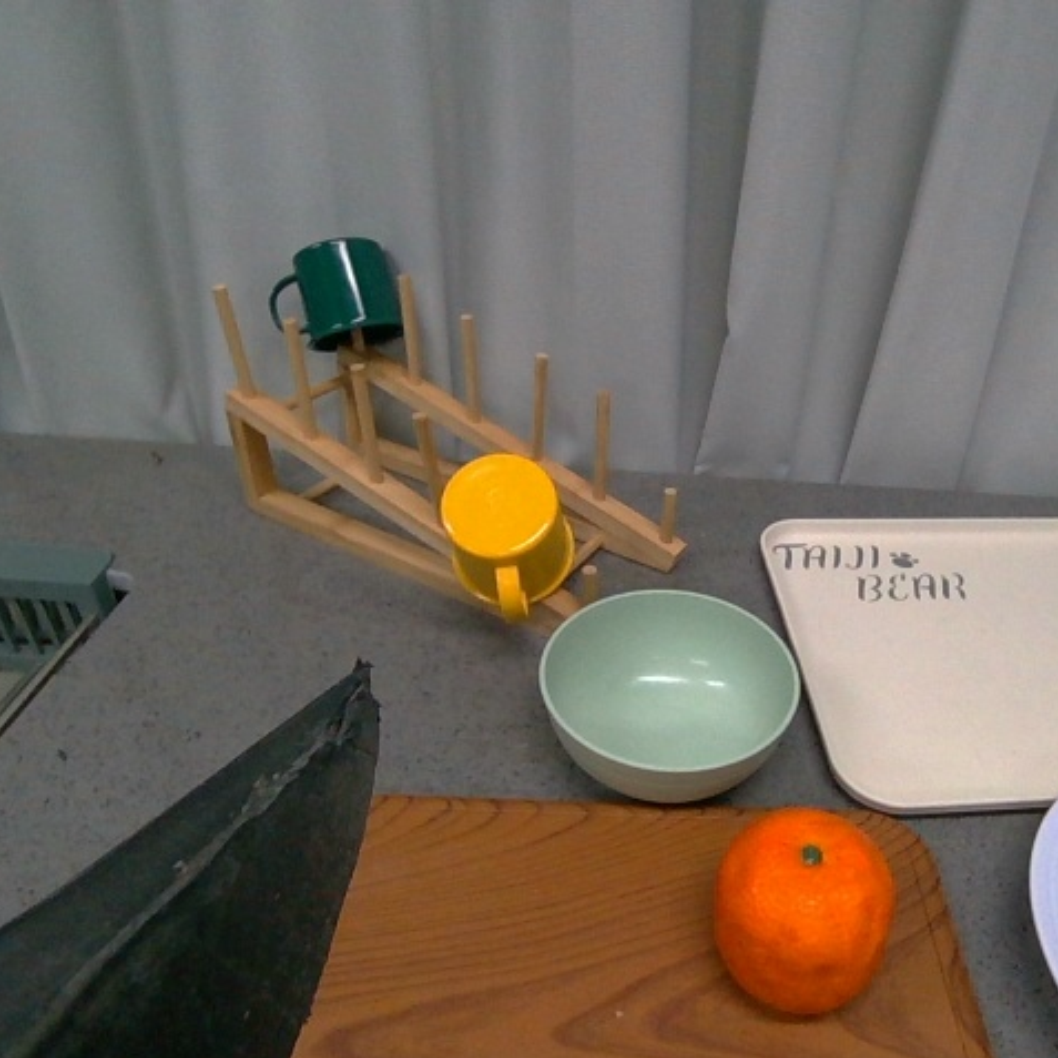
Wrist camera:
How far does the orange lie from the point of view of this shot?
The depth is 0.328 metres.
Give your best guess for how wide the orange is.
I'd say 0.068 metres.
